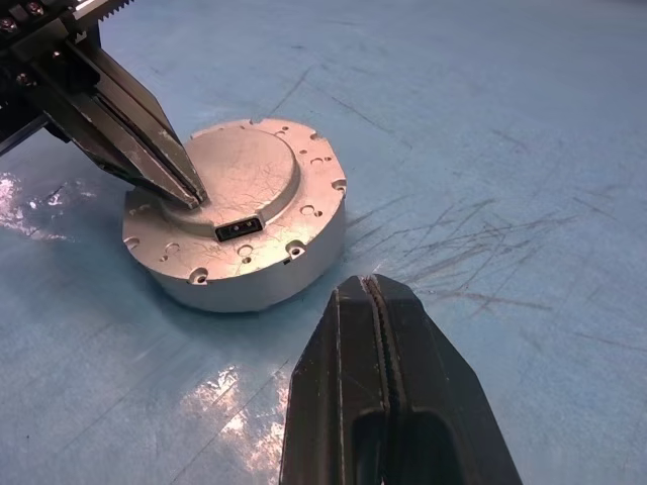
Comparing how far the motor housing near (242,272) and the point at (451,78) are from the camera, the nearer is the motor housing near (242,272).
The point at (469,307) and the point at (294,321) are 8.2 cm apart.
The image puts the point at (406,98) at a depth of 30.0 cm.
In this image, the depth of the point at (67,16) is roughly 14.4 cm.
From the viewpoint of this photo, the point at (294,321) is 17.5 cm away.
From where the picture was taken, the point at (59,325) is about 18.8 cm away.
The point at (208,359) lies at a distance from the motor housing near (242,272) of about 4.9 cm.
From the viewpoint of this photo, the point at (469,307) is 18.5 cm away.
